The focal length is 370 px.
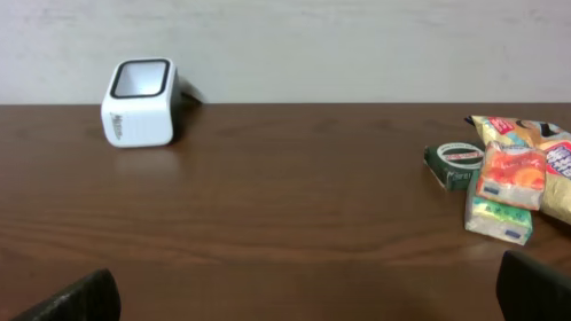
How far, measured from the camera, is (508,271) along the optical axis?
0.086 meters

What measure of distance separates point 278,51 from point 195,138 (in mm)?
178

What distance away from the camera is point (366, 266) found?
31.4 centimetres

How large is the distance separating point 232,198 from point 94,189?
159 millimetres

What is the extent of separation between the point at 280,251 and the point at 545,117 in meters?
0.469

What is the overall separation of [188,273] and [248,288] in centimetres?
5.4

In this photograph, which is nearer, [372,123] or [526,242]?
[526,242]

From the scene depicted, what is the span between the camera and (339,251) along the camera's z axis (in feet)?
1.085

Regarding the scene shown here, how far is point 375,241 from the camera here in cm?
33.9

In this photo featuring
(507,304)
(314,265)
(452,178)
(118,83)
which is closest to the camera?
(507,304)

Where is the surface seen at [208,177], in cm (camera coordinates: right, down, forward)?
(-9.0, 2.0, 44.0)

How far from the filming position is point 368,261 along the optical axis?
319 millimetres

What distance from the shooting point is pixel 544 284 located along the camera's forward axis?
0.244ft

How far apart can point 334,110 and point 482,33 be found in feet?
0.798

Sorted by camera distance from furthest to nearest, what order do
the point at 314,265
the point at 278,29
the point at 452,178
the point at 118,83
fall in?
1. the point at 278,29
2. the point at 118,83
3. the point at 452,178
4. the point at 314,265

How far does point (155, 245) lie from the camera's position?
34.6 centimetres

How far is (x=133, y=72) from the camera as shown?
507 millimetres

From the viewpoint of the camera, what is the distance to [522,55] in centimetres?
54.5

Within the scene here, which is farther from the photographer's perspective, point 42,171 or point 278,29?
point 278,29

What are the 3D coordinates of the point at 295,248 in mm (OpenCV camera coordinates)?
(9, 79, 336)

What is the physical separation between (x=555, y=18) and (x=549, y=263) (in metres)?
0.393

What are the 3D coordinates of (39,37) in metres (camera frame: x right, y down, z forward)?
(-0.372, -0.186, 0.570)

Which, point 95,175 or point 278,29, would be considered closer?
point 95,175
